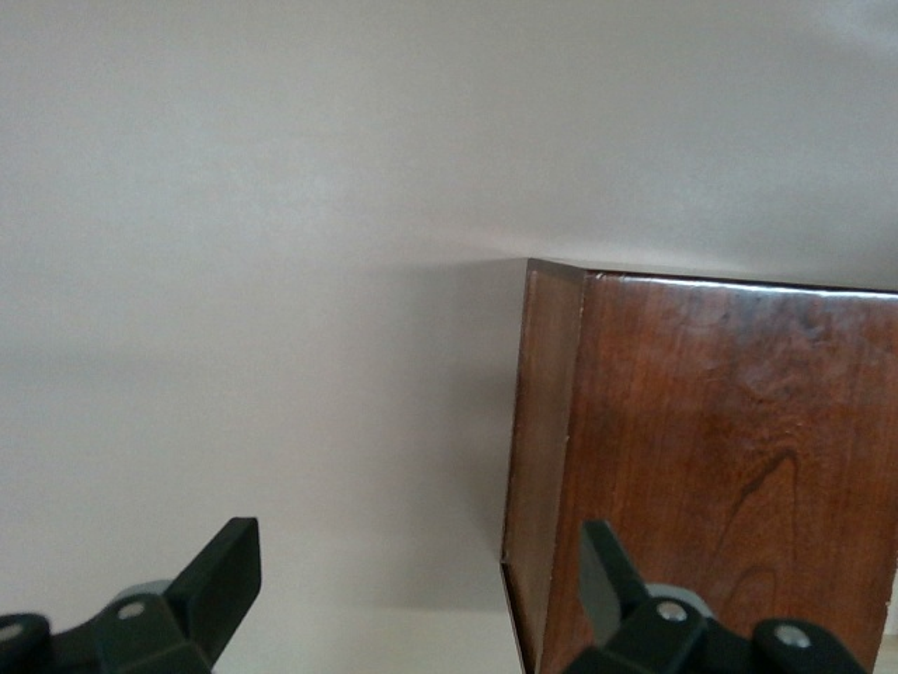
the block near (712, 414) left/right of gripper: right
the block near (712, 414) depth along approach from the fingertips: 204 mm
